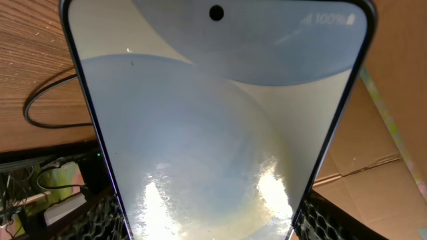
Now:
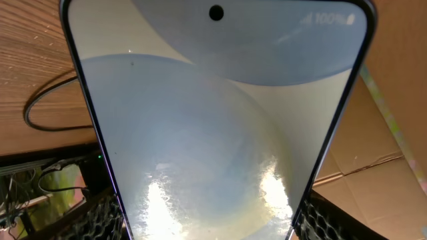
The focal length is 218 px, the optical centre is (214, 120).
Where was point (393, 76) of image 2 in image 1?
[393, 78]
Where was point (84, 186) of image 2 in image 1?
[83, 184]
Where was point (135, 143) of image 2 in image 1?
[138, 140]
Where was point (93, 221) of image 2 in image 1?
on the gripper
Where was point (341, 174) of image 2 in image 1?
[340, 175]
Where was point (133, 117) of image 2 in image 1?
[136, 114]
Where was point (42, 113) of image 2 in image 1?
[42, 110]
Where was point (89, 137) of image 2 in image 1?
[88, 134]
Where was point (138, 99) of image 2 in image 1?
[142, 96]
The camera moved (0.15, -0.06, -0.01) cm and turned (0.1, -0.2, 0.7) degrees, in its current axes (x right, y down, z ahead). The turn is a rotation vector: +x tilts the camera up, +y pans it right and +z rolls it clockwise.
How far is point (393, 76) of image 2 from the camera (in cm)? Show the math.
Match in image 1: (393, 78)
Lens distortion: small
Without the rotation = (393, 78) rotated by (-0.1, 0.2, -0.7) degrees = (394, 76)
Parallax in x = 394 - 393 = 1 px, too small to triangulate
Depth by eye ~ 63.5 cm
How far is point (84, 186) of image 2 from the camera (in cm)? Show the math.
Match in image 1: (83, 184)
Lens distortion: small
Without the rotation = (83, 184) rotated by (-0.1, 0.2, -0.7) degrees = (85, 186)
Parallax in x = 85 - 84 = 1 px, too small to triangulate
Depth by eye ~ 48.3 cm
